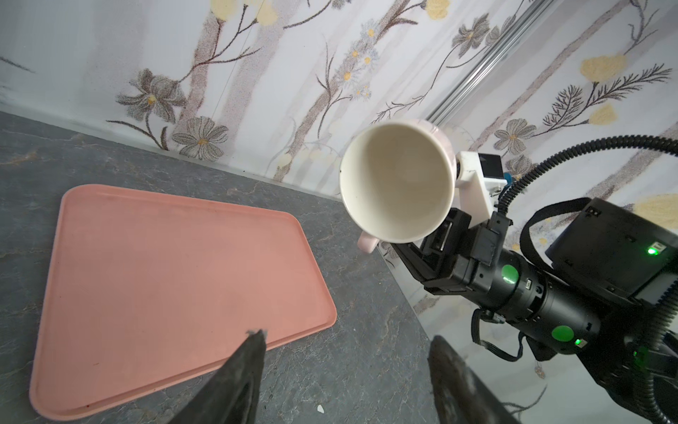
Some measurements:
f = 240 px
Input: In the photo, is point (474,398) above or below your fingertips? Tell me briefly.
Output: In the photo, point (474,398) is below the fingertips.
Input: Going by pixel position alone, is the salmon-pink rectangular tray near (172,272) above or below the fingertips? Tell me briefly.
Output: The salmon-pink rectangular tray near (172,272) appears above the fingertips in the photo.
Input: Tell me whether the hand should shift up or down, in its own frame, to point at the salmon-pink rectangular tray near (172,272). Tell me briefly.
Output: Move down.
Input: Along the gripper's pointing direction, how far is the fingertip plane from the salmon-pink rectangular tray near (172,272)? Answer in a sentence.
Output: The fingertips would draw level with the salmon-pink rectangular tray near (172,272) after a forward move of 201 millimetres.
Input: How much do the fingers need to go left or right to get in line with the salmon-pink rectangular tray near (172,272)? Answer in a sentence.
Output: The lateral offset of the salmon-pink rectangular tray near (172,272) from the gripper fingertips is 242 millimetres to the left.
